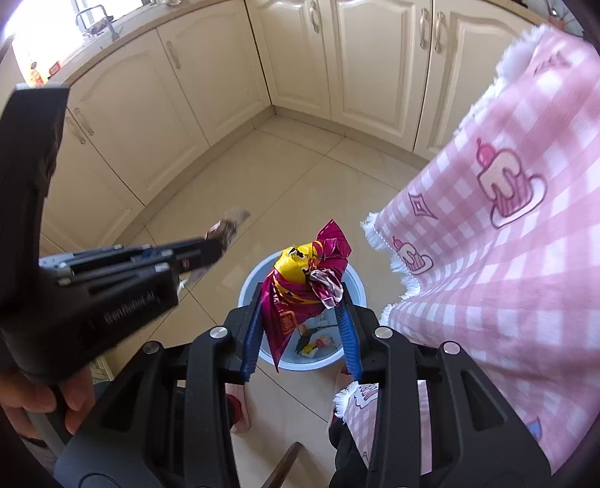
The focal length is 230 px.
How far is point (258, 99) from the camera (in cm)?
108.7
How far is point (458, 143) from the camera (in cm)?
11.4
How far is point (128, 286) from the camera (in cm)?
6.4
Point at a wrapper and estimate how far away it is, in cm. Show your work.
Pixel: (303, 285)
Edges: (274, 265), (322, 310)
Span in the image = sqrt((322 - 274)^2 + (310 - 265)^2) = 66 px
Real span ≈ 3.1 cm
Distance from the camera = focal length * real span / span in the image = 230 * 3.1 / 66 = 10.8 cm
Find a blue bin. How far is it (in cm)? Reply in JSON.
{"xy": [292, 363], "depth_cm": 37.7}
